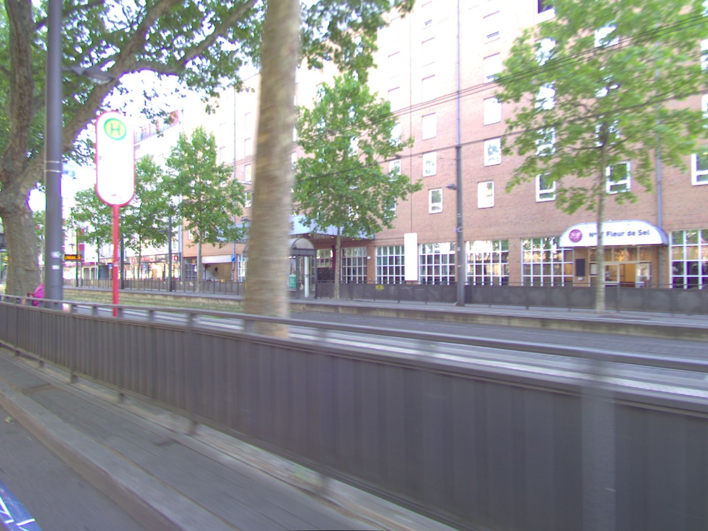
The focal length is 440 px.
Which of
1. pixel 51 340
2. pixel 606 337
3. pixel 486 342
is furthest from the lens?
pixel 606 337

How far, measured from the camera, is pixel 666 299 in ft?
44.7

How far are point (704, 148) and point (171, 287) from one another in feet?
108

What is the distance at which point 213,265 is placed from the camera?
52.0m

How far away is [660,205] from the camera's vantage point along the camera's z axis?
78.7 ft

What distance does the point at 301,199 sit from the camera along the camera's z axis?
19832 millimetres

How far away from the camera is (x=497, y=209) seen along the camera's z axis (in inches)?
1170

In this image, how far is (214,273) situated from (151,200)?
19.0 m

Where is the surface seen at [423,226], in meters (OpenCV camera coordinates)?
(5.23, -2.84, 33.28)

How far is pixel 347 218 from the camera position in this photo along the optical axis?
2410cm

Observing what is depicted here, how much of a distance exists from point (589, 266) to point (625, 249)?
2033 millimetres

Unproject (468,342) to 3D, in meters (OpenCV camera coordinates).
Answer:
(2.65, 1.74, 10.30)

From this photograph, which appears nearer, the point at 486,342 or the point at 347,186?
the point at 486,342

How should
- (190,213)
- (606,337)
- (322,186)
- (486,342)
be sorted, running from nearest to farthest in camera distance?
(486,342) < (606,337) < (322,186) < (190,213)

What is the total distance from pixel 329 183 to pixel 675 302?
14.5 metres

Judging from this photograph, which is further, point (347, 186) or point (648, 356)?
point (347, 186)

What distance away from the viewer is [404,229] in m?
34.4

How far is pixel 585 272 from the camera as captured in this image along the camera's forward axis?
26.3 meters

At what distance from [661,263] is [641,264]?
0.90 metres

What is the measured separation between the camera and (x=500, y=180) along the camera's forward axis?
29621mm

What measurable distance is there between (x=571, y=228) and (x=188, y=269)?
151 feet

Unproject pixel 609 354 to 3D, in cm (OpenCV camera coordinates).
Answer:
(489, 165, 864)

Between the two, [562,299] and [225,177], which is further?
[225,177]
